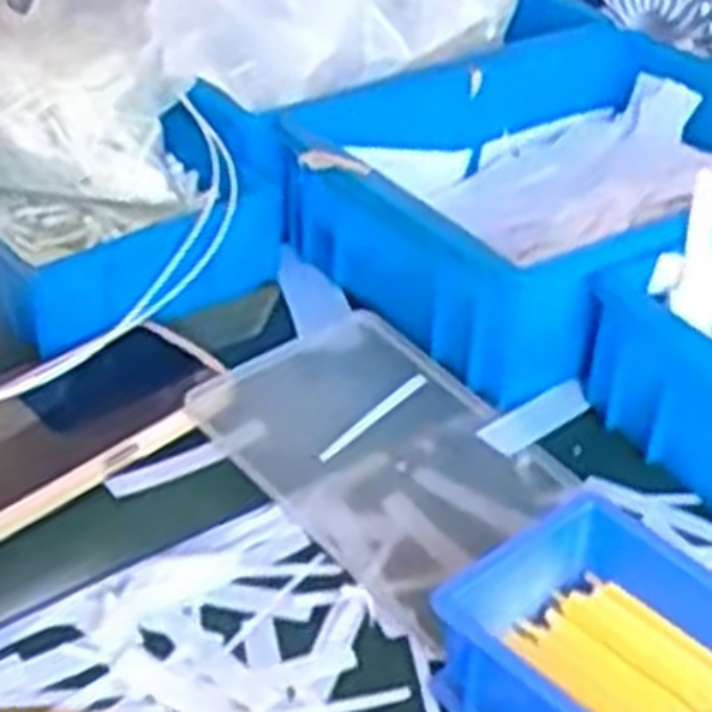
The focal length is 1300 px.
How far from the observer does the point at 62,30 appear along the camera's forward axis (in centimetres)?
70.8

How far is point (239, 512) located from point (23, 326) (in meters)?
0.159

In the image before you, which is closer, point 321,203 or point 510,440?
point 510,440

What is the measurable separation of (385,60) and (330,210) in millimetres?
103

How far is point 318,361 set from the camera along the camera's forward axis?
66.8 cm

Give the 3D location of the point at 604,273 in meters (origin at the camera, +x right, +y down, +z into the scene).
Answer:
(0.119, -0.039, 0.617)

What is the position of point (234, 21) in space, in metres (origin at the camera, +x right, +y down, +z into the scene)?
(-0.065, -0.179, 0.703)

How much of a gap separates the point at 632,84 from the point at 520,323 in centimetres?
29.5

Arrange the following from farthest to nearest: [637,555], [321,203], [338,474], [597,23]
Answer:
[597,23] > [321,203] > [338,474] > [637,555]

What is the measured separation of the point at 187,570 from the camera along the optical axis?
55.7 centimetres

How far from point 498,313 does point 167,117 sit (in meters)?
0.234

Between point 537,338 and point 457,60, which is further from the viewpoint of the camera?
point 457,60

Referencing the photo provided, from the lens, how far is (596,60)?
0.846m

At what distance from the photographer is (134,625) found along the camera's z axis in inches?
21.01

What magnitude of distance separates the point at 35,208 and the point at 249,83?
0.453ft

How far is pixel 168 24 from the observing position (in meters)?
0.707

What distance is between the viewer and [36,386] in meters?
0.626

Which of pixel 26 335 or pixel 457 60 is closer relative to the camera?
pixel 26 335

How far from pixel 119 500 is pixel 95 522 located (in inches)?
0.61

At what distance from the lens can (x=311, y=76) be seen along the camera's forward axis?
2.383 ft

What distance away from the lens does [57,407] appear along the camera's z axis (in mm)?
633

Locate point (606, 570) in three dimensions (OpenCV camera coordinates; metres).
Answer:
(0.104, 0.089, 0.533)

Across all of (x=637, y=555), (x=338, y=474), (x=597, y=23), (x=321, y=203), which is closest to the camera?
(x=637, y=555)
